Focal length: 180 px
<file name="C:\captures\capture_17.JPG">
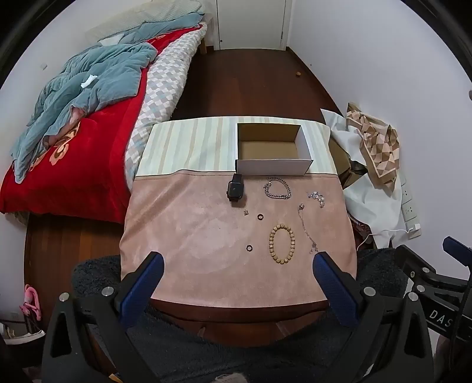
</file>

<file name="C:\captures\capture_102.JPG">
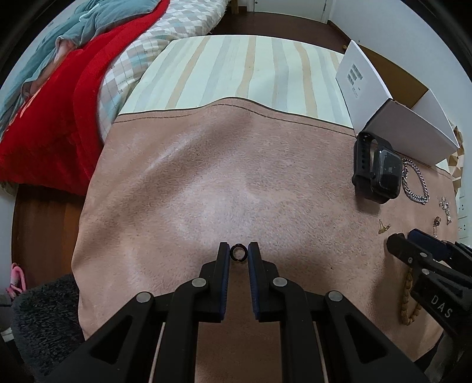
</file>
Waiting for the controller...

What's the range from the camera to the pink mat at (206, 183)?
5.8 inches
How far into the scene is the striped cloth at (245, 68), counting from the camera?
7.5 inches
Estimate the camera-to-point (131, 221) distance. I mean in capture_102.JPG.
5.4 inches
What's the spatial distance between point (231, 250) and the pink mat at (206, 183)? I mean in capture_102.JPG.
2.3 inches
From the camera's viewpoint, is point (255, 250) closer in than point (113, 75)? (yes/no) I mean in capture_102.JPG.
yes
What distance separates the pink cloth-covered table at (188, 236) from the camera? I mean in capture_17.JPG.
15.4 inches
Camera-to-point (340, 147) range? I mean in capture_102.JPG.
6.2 inches
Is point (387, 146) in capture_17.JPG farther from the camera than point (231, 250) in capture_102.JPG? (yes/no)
yes
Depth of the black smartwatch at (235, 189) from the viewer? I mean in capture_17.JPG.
15.3 inches
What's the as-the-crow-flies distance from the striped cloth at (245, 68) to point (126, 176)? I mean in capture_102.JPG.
7.6 inches
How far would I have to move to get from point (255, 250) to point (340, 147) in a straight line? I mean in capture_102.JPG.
5.3 inches
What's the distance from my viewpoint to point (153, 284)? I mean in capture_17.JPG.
3.6 inches
